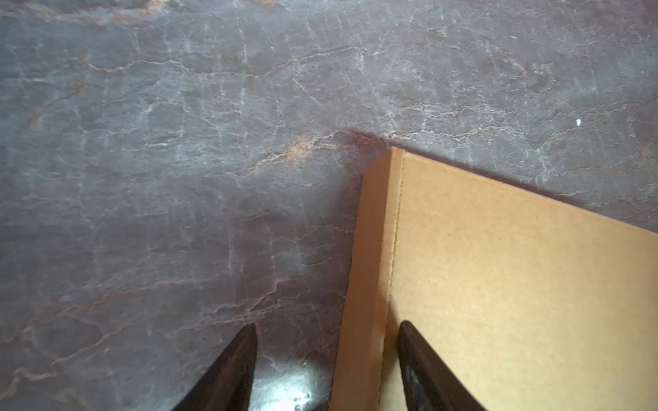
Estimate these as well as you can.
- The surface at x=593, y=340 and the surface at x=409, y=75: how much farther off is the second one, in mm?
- 50 mm.
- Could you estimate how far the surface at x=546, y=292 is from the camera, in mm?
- 122 mm.
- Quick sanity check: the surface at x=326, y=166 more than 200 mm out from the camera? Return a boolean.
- False
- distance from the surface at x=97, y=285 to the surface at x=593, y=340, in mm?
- 252 mm.
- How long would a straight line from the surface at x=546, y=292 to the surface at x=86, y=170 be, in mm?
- 240 mm.
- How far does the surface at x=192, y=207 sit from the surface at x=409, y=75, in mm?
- 171 mm.
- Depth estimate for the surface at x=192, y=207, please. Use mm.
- 122 mm.
